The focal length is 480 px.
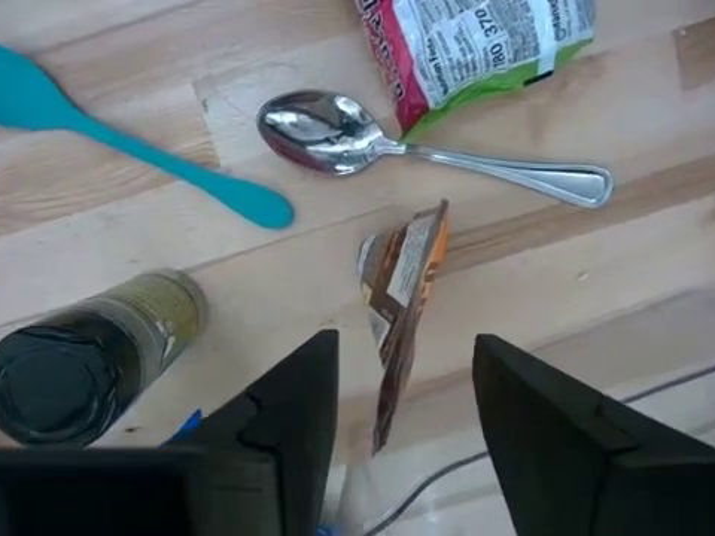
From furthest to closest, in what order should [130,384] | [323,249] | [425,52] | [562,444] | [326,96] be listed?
[323,249], [326,96], [425,52], [130,384], [562,444]

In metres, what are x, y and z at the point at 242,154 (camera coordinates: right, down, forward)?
(-0.059, -0.058, 0.248)

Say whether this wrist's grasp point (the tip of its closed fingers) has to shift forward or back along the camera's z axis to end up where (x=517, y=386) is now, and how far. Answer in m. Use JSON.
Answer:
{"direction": "back", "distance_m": 0.029}

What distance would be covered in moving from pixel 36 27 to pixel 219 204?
0.395ft

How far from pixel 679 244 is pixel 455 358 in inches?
5.39

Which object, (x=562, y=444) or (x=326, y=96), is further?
(x=326, y=96)

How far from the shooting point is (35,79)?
9.24 inches

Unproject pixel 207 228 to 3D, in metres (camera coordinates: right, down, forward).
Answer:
(-0.078, -0.021, 0.255)

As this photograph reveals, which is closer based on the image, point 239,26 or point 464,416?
point 239,26

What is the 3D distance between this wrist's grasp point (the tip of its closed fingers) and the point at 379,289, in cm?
11.4

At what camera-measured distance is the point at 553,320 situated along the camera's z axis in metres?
0.27

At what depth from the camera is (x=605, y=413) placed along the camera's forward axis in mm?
67

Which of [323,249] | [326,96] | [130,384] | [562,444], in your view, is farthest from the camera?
[323,249]

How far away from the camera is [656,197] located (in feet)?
0.84

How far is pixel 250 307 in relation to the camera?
0.26m

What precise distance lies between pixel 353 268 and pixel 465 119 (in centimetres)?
9.6

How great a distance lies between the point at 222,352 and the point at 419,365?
10.9cm

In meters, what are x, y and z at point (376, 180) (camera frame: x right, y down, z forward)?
(0.010, -0.045, 0.251)

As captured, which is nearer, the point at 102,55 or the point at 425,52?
the point at 425,52

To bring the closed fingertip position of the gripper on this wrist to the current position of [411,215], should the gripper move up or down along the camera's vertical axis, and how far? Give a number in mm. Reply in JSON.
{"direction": "up", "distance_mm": 47}

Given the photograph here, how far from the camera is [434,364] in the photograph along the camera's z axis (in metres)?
0.27

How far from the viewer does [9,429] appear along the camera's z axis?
161 mm

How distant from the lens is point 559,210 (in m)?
0.26

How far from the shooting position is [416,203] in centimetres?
25.4

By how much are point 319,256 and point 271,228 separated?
2.9cm

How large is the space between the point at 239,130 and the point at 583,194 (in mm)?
181

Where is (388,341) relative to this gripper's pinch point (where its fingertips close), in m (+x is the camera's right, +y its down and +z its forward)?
(0.000, 0.010, 0.085)
